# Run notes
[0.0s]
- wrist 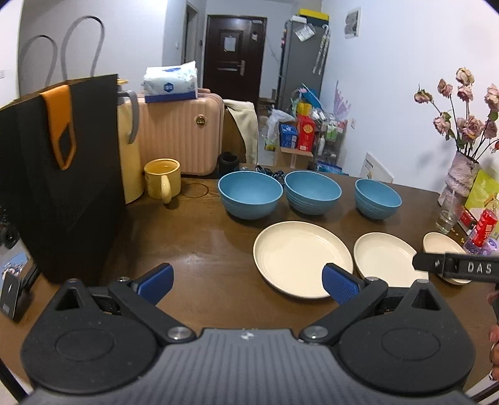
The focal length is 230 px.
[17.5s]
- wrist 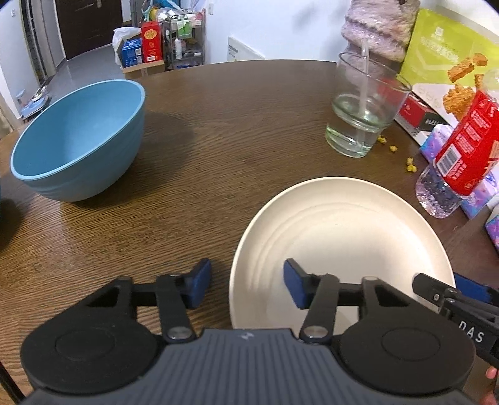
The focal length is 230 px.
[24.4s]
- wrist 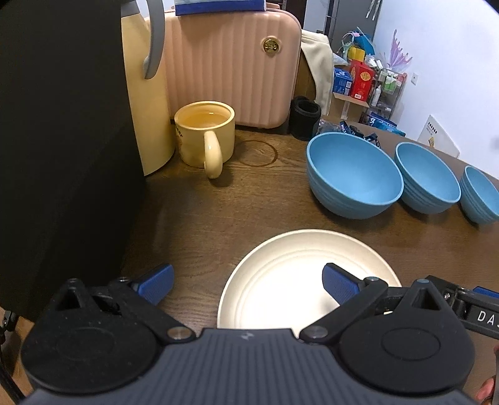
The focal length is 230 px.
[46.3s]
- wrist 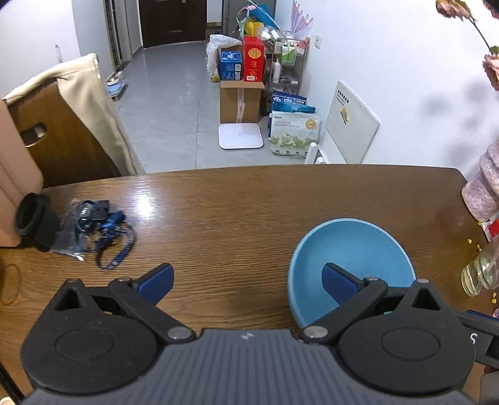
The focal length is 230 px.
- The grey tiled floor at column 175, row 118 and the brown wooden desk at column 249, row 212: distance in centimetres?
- approx. 177.7 cm
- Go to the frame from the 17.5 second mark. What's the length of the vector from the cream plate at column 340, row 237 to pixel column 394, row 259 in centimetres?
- approx. 6.2 cm
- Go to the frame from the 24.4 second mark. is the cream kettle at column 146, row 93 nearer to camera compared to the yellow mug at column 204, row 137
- yes
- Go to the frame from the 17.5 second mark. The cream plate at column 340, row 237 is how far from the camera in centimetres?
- approx. 18.3 cm
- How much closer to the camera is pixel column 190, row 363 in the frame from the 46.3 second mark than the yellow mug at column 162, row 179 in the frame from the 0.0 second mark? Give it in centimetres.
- 48.7 cm
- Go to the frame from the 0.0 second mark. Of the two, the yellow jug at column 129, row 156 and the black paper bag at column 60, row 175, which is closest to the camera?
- the black paper bag
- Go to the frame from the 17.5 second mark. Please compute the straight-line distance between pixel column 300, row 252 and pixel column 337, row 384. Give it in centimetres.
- approx. 13.6 cm
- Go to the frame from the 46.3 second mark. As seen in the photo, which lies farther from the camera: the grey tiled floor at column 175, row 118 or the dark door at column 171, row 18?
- the dark door
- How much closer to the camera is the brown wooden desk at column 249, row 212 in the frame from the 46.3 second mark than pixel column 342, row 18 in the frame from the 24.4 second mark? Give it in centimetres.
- 157.7 cm
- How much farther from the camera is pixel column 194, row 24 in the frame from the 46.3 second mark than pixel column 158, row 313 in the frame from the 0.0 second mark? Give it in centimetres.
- 309.5 cm
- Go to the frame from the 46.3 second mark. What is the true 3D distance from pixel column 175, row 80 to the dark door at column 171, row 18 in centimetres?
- approx. 216.1 cm
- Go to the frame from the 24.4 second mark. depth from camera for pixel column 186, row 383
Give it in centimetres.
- approx. 4.0 cm
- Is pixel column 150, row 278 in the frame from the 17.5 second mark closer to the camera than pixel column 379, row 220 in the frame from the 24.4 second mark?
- yes
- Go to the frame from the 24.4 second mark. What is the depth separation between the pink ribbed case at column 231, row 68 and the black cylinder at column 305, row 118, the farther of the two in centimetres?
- approx. 5.7 cm
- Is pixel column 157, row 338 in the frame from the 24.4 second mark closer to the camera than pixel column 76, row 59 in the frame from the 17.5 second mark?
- yes
